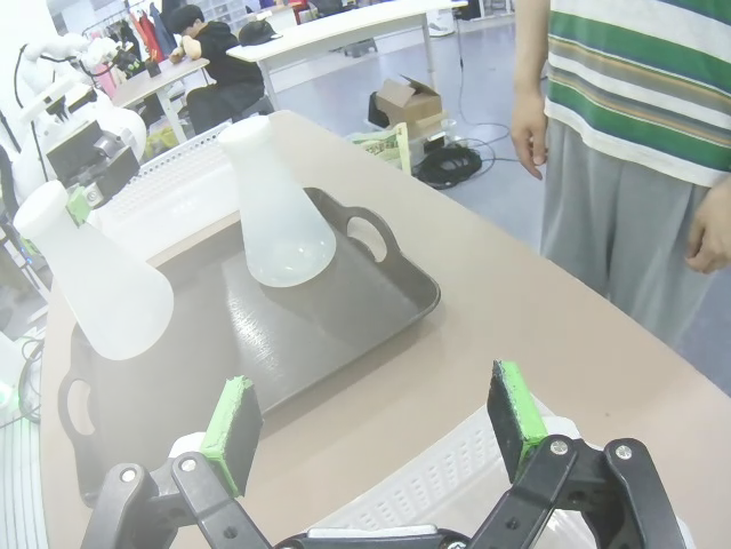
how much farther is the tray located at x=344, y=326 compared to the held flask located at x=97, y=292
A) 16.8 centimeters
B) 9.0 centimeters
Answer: B) 9.0 centimeters
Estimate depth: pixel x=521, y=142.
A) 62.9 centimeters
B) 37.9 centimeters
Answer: A) 62.9 centimeters
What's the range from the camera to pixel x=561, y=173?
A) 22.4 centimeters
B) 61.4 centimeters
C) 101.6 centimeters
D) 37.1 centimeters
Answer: B) 61.4 centimeters
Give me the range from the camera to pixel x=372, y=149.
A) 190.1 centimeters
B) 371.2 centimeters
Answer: A) 190.1 centimeters
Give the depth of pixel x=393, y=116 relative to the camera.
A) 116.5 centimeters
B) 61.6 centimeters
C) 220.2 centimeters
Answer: C) 220.2 centimeters
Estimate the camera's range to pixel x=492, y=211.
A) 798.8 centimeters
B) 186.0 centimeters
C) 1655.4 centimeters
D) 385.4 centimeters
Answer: B) 186.0 centimeters
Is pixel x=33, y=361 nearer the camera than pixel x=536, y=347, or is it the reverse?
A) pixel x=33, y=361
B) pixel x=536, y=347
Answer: B) pixel x=536, y=347
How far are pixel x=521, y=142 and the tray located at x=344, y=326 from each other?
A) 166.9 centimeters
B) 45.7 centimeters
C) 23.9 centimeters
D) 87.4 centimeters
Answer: B) 45.7 centimeters
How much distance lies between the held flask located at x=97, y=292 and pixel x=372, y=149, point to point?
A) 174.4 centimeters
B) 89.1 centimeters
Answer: A) 174.4 centimeters
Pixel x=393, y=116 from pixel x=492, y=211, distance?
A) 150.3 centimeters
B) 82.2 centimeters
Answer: B) 82.2 centimeters
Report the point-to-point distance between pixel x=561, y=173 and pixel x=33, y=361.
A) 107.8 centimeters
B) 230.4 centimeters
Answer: A) 107.8 centimeters
